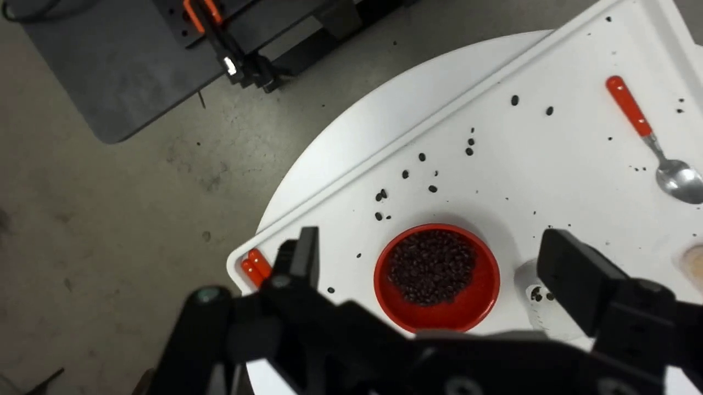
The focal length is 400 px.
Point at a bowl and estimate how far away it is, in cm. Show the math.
Location: (467, 310)
Edge pixels: (373, 279), (499, 276)
Apparent size = sqrt((499 - 373)^2 + (279 - 276)^2) = 126 px
True size: about 16.8 cm
Distance from the camera = focal length * true size / apparent size = 400 * 16.8 / 126 = 53.3 cm
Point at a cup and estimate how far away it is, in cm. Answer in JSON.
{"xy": [550, 323], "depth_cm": 59.4}
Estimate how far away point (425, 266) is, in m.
0.575
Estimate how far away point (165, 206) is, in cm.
150.2
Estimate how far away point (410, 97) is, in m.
0.541
